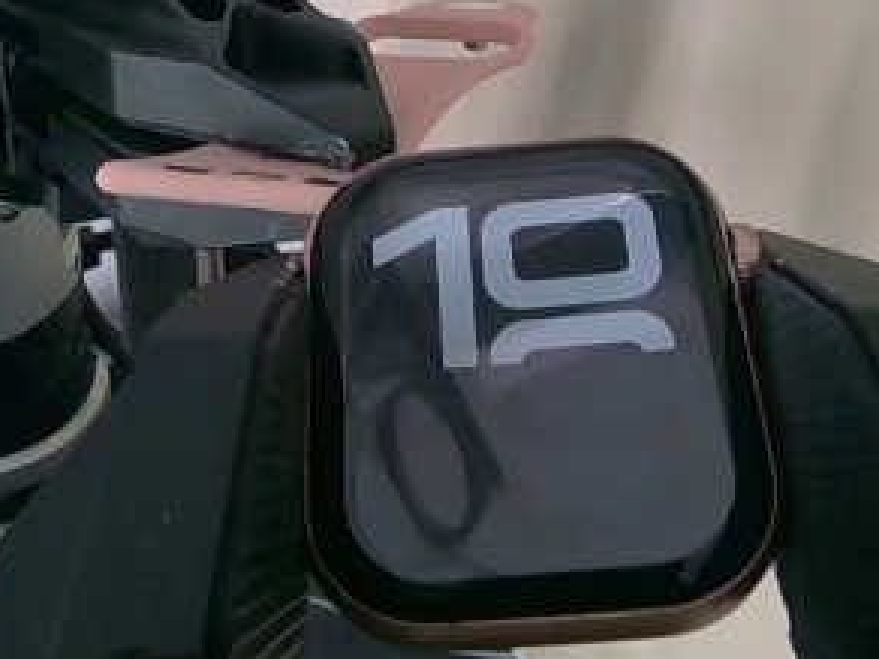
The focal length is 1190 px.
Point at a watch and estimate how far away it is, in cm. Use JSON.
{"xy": [543, 383], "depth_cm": 9.0}
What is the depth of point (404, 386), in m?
0.09
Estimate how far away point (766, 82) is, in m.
0.22
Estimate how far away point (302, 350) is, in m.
0.09
